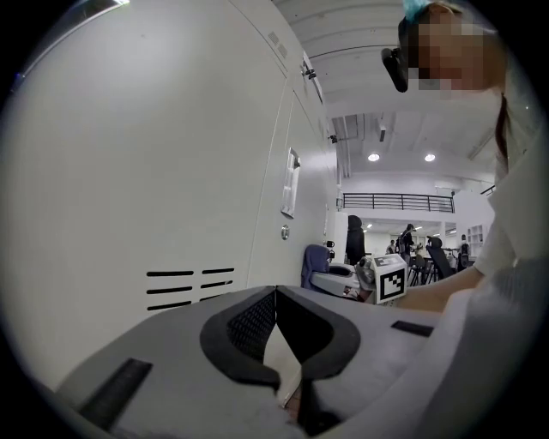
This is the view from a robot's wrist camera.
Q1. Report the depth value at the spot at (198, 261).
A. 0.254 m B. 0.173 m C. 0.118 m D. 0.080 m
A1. D

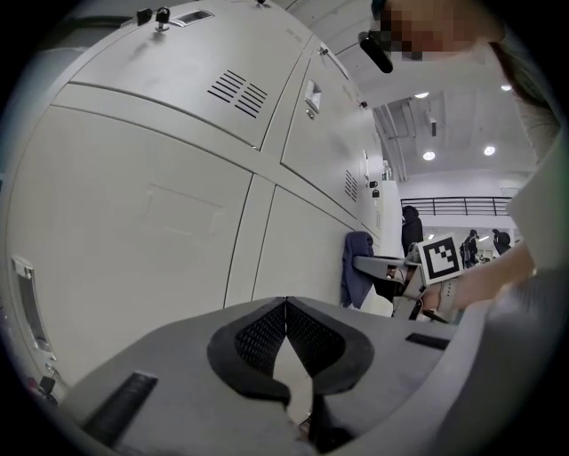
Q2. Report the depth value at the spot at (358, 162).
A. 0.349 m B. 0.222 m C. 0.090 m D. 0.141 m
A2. A

